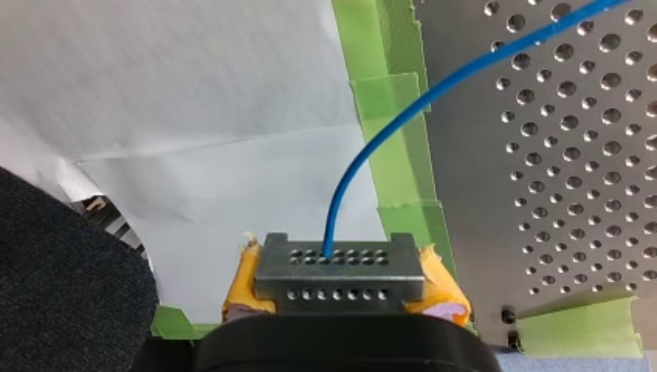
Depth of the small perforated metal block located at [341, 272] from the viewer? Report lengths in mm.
About 116 millimetres

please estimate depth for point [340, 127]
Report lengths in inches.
About 11.6 inches

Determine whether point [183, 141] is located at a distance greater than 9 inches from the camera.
Yes

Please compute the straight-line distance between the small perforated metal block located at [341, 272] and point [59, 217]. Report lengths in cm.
About 40.5 centimetres

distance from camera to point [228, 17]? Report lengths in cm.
About 27.4 centimetres

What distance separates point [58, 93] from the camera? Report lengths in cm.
About 35.6 centimetres

